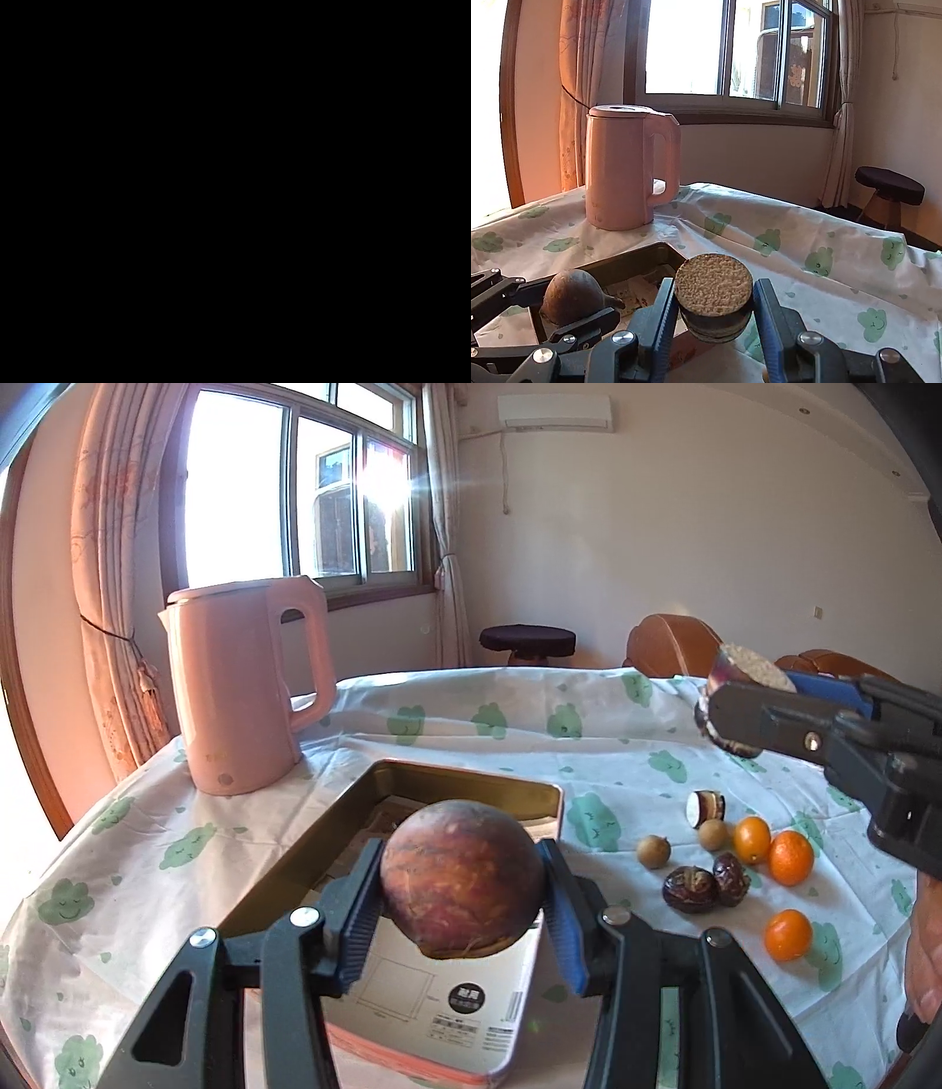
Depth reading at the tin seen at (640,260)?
about 34.4 cm
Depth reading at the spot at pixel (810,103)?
about 207.1 cm
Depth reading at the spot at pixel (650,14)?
about 107.1 cm
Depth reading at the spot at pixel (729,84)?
about 149.2 cm
